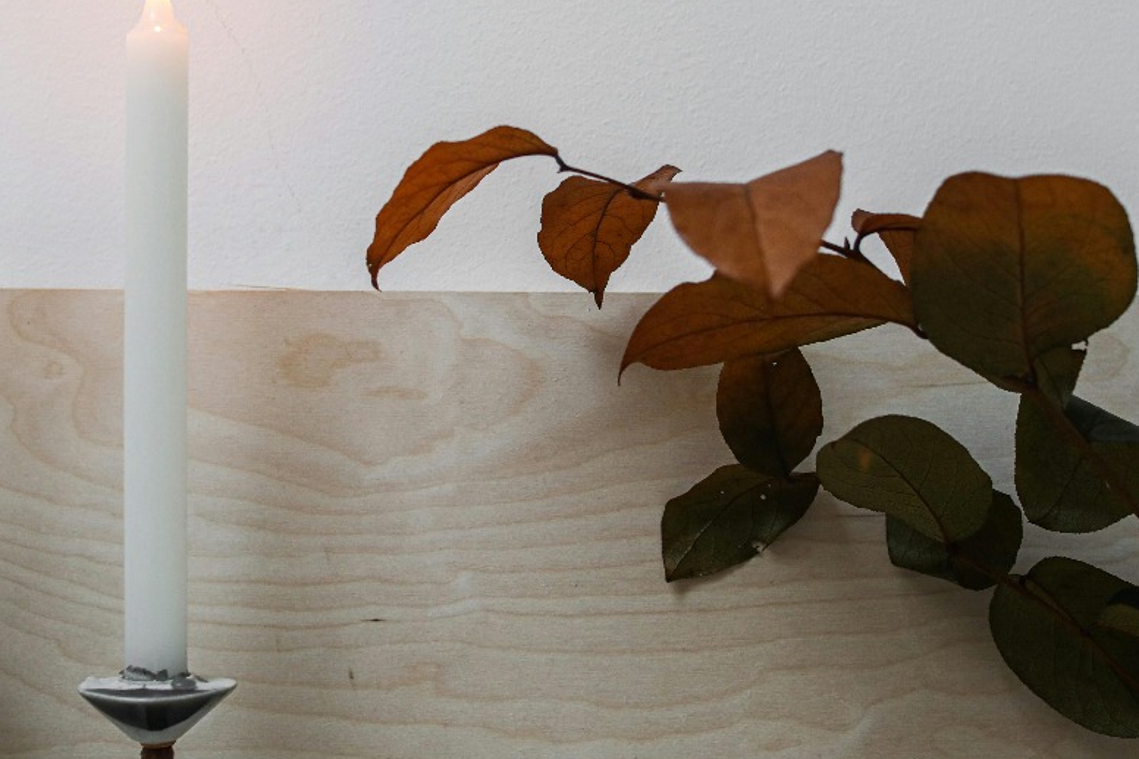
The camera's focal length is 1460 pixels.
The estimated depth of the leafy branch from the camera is 0.536 m.
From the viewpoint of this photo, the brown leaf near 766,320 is 0.518 m away.
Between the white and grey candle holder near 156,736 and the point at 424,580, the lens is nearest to the white and grey candle holder near 156,736.
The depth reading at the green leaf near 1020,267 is 0.455 m.
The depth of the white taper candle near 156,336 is 0.521 m.
